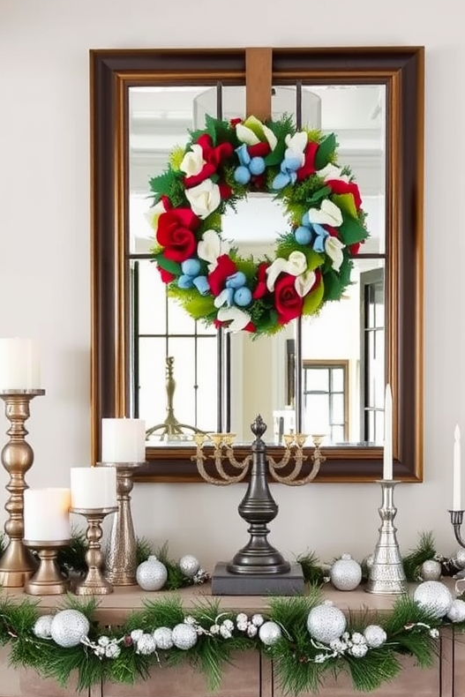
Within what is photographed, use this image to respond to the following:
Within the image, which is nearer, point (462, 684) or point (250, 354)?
point (462, 684)

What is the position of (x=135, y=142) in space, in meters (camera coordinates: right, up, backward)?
(-0.23, 0.48, -2.35)

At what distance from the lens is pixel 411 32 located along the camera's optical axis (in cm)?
236

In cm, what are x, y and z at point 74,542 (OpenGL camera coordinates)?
(-37, -46, -225)

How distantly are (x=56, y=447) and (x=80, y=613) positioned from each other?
1.94ft

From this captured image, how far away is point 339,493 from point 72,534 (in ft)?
2.14

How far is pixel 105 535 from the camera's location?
7.53 ft

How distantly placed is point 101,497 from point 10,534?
24cm

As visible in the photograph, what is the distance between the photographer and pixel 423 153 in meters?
2.32

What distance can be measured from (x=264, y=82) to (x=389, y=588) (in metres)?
1.20

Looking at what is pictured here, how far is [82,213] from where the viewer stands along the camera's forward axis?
2382 mm

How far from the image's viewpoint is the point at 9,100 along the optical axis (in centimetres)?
241

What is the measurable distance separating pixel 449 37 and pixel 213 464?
3.77 feet

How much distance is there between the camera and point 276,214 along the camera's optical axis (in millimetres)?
2235

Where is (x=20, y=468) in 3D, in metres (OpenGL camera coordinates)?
(-0.47, -0.27, -2.14)

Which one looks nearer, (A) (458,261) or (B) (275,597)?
(B) (275,597)

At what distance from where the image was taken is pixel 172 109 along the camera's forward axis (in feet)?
7.75

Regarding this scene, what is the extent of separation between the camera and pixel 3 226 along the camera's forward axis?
239cm

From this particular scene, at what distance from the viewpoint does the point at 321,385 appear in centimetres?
229

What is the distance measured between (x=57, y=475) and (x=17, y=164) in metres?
0.76
